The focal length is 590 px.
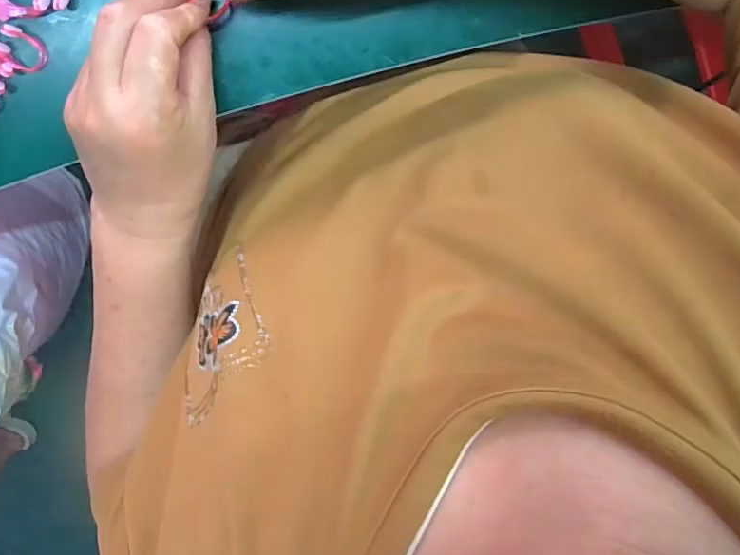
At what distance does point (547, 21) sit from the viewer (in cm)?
31.5

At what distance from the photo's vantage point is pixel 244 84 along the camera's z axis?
31.7cm

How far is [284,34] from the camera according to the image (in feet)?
1.005

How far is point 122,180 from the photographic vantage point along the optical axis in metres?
0.267

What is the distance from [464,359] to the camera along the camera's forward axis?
7.74 inches

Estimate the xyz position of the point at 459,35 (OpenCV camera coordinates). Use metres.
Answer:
(0.056, -0.137, 0.315)

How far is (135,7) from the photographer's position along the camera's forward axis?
0.229 metres

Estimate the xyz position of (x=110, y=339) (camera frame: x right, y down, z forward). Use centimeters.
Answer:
(-16.0, 4.1, 33.7)

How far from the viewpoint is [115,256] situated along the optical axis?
309 mm

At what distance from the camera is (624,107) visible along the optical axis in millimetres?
231

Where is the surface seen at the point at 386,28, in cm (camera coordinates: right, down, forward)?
(1.4, -13.9, 30.9)

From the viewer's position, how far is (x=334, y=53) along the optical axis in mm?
312
